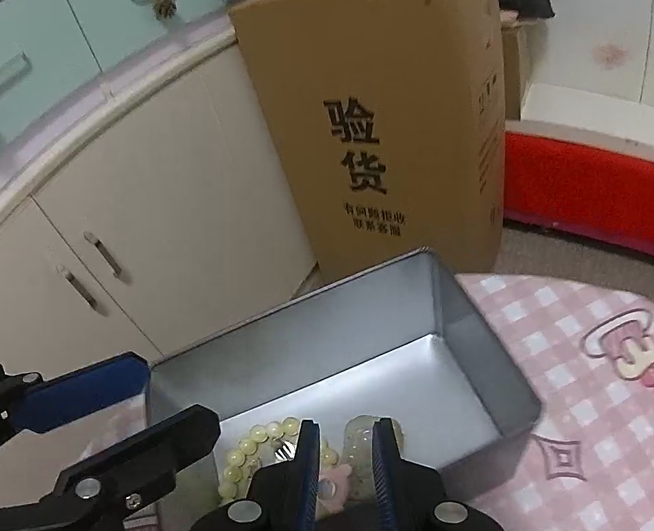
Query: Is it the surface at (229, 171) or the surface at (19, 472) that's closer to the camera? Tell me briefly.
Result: The surface at (19, 472), I think.
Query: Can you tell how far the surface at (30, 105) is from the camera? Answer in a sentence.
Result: It's roughly 54.4 cm from the lens.
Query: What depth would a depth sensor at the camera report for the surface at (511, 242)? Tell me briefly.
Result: Depth: 119.3 cm.
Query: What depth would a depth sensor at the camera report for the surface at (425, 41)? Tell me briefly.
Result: Depth: 58.2 cm.
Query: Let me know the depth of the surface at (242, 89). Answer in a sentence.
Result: The surface at (242, 89) sits about 82.9 cm away.
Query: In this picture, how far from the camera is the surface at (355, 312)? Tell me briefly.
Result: Roughly 19.7 cm.
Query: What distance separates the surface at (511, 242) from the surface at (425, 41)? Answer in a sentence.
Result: I'd say 78.4 cm.
